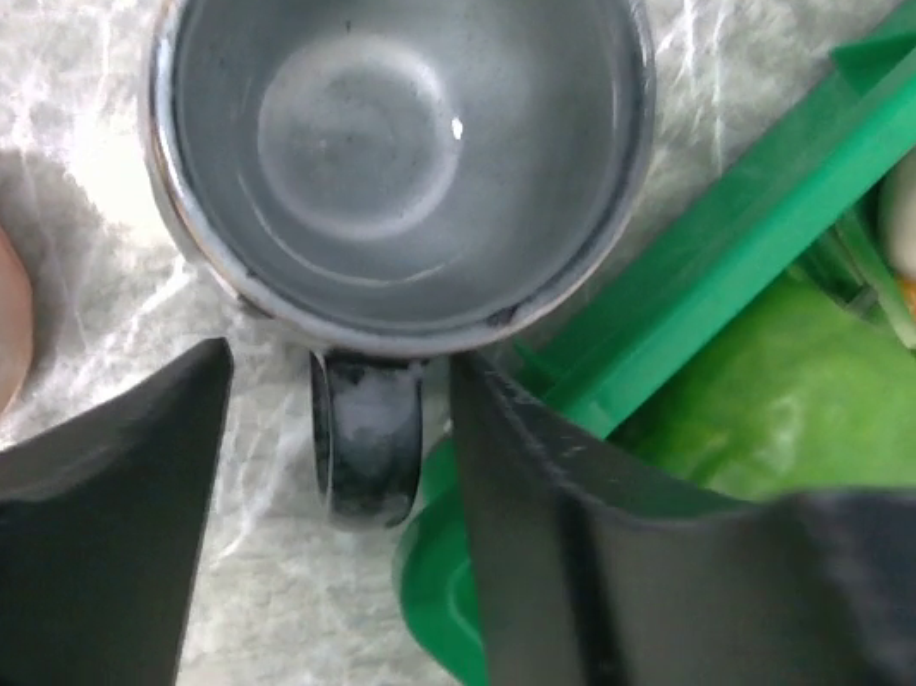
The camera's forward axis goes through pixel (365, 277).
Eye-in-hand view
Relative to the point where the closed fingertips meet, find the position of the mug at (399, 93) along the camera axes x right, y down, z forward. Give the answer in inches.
(0.5, -2.1, -0.6)
